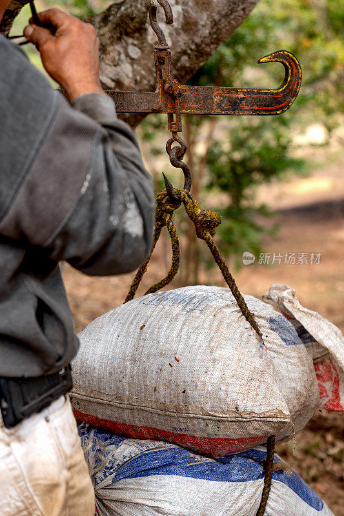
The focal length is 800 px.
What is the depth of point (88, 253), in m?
1.271
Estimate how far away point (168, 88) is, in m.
1.620
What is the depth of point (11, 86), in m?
1.213
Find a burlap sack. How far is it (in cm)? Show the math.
Pixel: (193, 373)
Endpoints: (73, 363), (315, 382)
Span in pixels = √((315 - 73)² + (382 - 363)²) = 243 px
Physical span ≈ 50.8 cm
Depth = focal length × physical span / span in pixels = 800 × 50.8 / 243 = 167.2 cm
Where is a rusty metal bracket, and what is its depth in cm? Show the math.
Pixel: (213, 95)
Endpoints: (114, 99), (300, 85)
Span in pixels = √((300 - 114)² + (99 - 85)²) = 187 px
Physical span ≈ 38.9 cm
Depth = focal length × physical span / span in pixels = 800 × 38.9 / 187 = 166.4 cm
